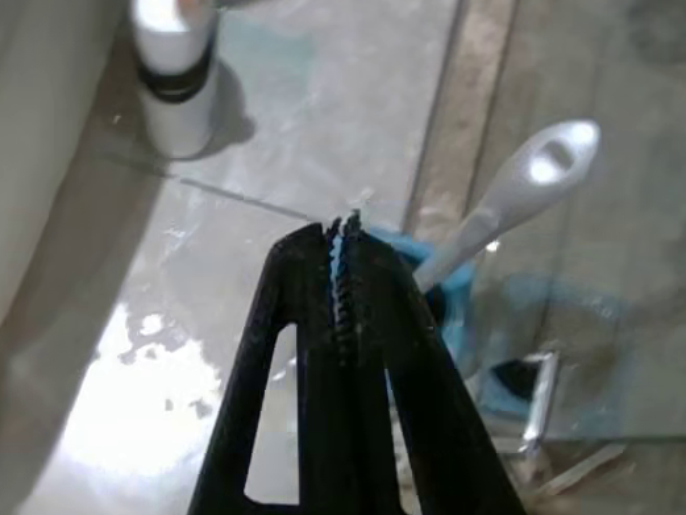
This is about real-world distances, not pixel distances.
1. how far between the point at (134, 385) and the point at (169, 312)
Round it.
Approximately 0.07 m
2. please estimate depth for the point at (199, 300)
Round it.
Approximately 0.74 m
3. camera to the point at (169, 312) distance pls
Round it.
Approximately 0.74 m
4. Is the point at (30, 16) at less than 0.97 m from the camera? (Y/N)
Y
5. Tell me how far it is between the point at (30, 16) and the point at (104, 424). Round it.
Approximately 0.34 m
